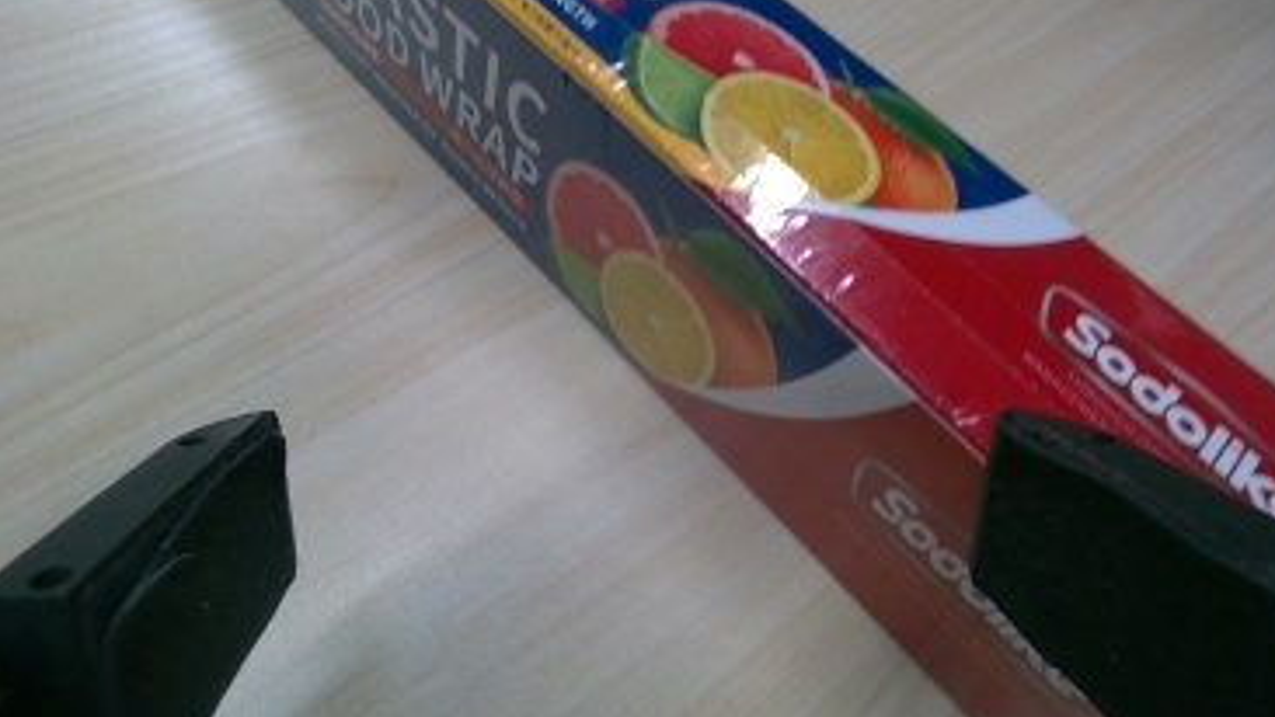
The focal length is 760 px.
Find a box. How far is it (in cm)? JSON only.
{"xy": [848, 297], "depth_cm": 11.6}
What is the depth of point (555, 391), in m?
0.165
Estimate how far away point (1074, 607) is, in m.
0.077
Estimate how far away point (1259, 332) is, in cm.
21.1
